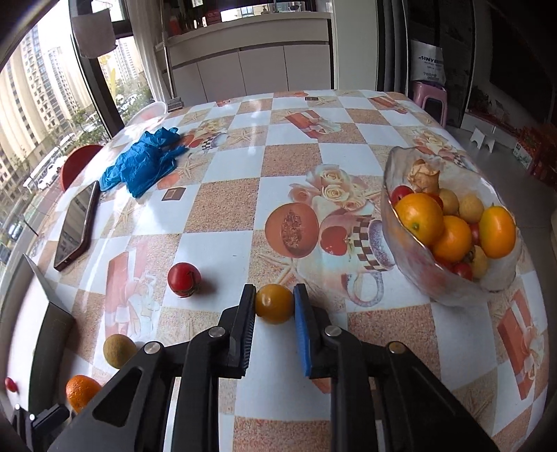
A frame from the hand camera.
To get to the red fruit @ (333, 237), which way along the depth axis does the orange @ (420, 214) move, closer to the camera or farther from it?
=> farther
Moving the red fruit @ (333, 237) horizontally to reach the tan fruit @ (449, 200): right or left?
=> right
As the camera sees it, how much left or right, up or down, and forward or back does the tan fruit @ (449, 200) need to travel to get to the orange @ (420, 214)? In millimetres, please. Positive means left and up and forward.
=> +59, -17, -28
Given a maximum jaw aperture of 40 millimetres, is the red fruit @ (333, 237) narrow enough to be grasped between the jaws?
=> Yes
